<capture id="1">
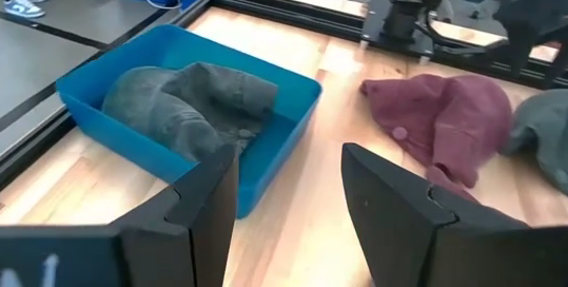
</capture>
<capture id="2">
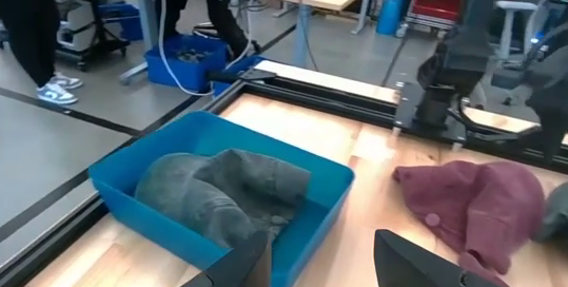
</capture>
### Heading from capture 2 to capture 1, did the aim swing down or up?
down

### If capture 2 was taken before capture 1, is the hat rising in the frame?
yes

